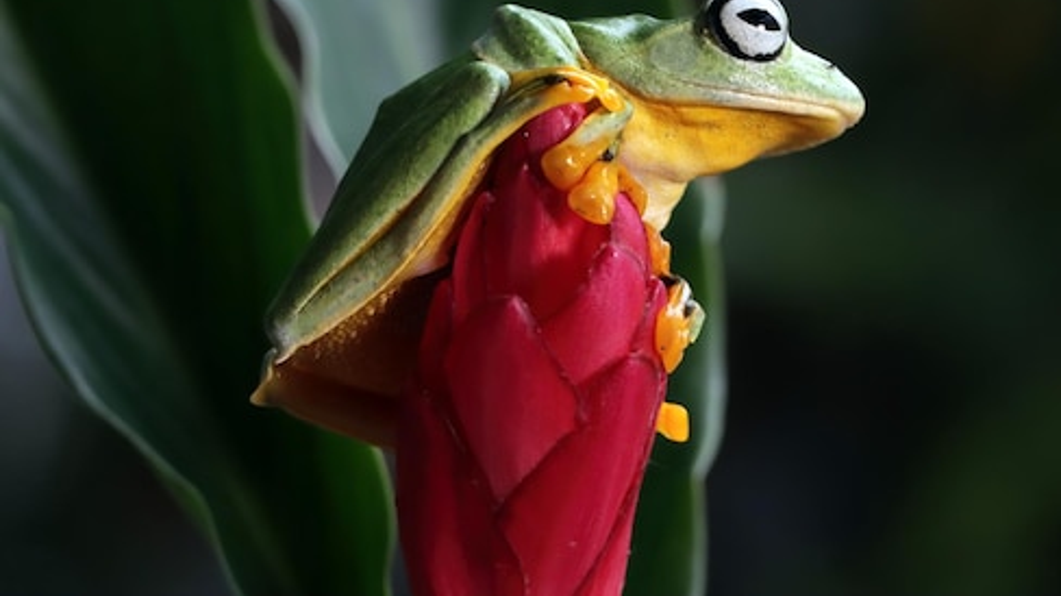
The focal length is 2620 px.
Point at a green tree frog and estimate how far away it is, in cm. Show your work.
Pixel: (475, 112)
Opposite edges: (253, 399), (783, 11)
Apparent span = √((783 - 253)² + (399 - 11)²) = 657 px
Real span ≈ 5.3 cm
Depth = focal length × real span / apparent span = 2620 × 5.3 / 657 = 21.1 cm
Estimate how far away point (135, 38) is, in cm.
25.1
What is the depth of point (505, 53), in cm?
21.2
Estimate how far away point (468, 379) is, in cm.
19.7
